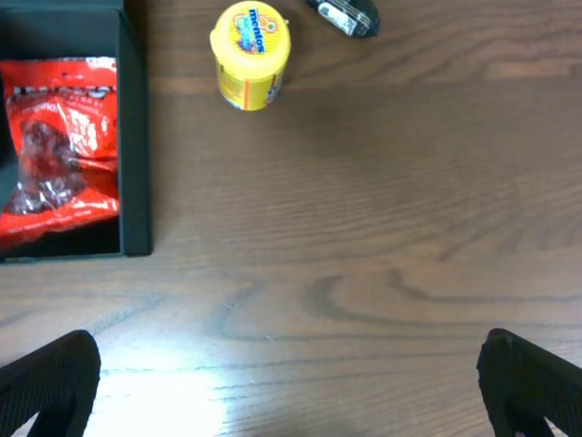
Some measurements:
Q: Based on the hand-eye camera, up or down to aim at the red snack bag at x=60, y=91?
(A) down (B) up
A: B
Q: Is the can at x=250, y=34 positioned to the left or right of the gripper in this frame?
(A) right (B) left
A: B
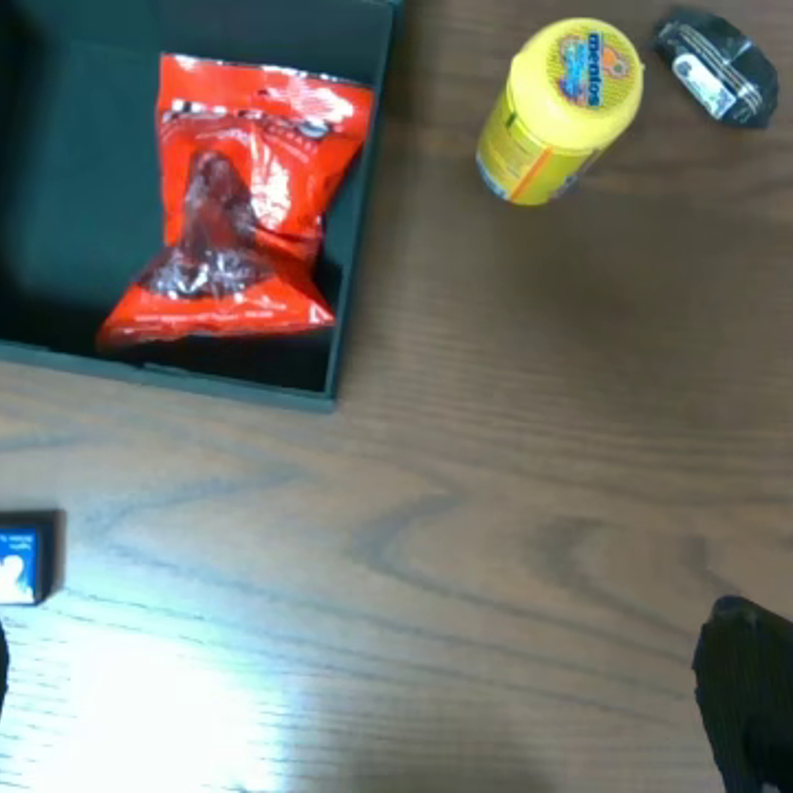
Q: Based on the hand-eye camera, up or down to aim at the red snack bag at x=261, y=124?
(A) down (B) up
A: B
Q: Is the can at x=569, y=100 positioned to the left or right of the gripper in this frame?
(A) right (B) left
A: A
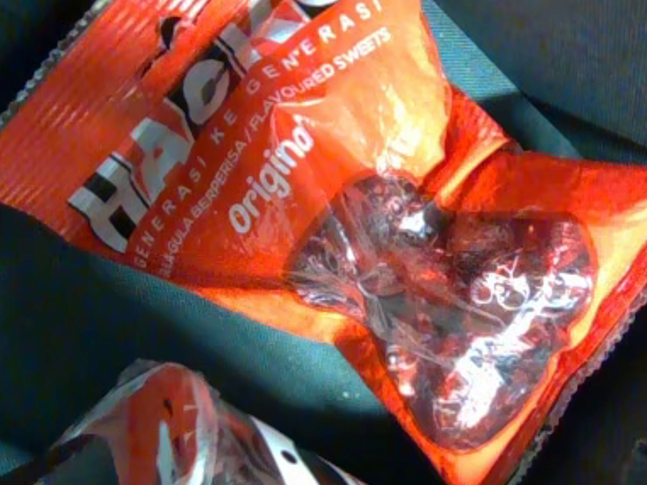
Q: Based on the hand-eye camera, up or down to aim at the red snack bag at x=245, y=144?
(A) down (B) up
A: B
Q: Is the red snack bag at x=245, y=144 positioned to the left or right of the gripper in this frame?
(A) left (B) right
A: A
